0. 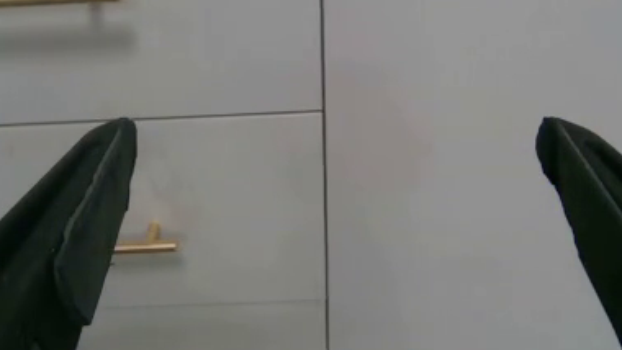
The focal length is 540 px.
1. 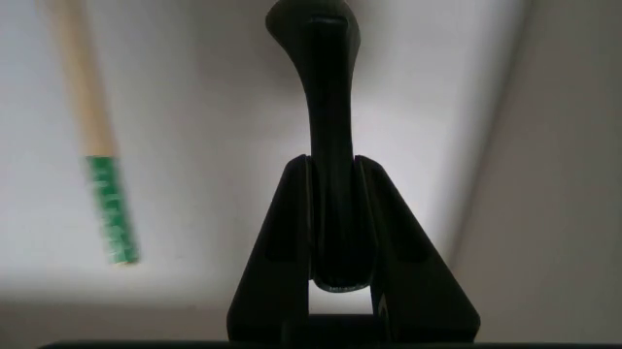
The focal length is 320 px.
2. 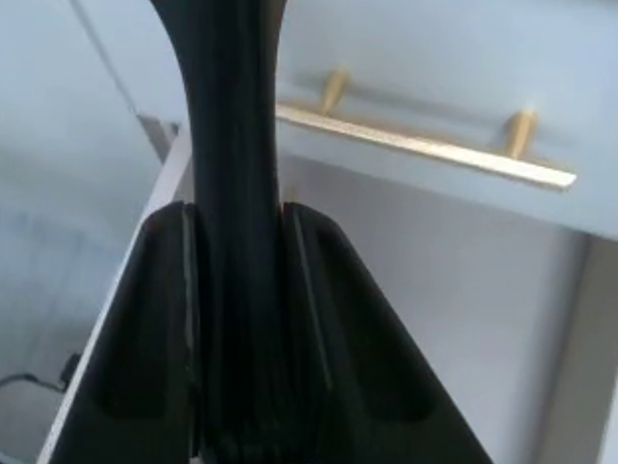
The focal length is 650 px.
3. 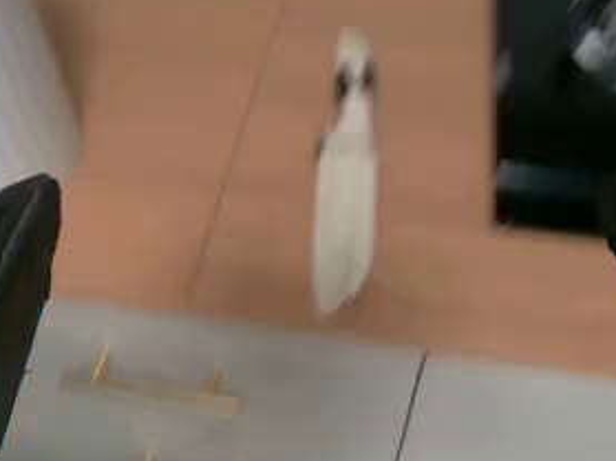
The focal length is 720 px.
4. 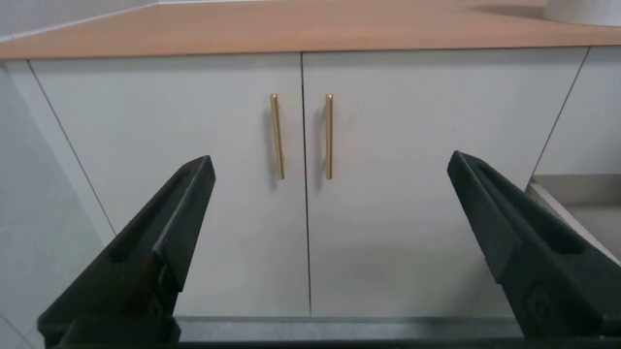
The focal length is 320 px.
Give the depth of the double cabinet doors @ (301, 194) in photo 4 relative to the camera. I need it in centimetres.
59.2cm
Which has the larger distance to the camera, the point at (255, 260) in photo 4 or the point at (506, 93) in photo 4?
the point at (255, 260) in photo 4
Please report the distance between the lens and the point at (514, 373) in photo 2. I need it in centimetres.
60.4cm
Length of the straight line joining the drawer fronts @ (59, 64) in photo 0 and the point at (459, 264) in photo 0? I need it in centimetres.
40.0cm
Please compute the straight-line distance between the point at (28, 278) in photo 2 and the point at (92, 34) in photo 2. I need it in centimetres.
82.9cm
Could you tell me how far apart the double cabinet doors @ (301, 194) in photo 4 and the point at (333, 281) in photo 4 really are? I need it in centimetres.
28.0cm
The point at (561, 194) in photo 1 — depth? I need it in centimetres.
15.6cm
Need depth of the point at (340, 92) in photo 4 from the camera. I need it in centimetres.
47.2cm
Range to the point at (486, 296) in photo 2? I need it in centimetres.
61.9cm
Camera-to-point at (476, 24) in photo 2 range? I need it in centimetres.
26.5cm
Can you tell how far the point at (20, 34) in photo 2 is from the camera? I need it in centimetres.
36.0cm
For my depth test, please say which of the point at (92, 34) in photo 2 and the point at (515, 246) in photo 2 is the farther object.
the point at (515, 246) in photo 2
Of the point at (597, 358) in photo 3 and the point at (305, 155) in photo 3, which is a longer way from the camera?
the point at (305, 155) in photo 3
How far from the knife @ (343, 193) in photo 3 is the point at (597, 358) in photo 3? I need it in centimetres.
19.1cm
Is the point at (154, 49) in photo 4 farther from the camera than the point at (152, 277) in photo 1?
yes
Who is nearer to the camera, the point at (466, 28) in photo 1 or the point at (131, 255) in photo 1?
the point at (466, 28) in photo 1
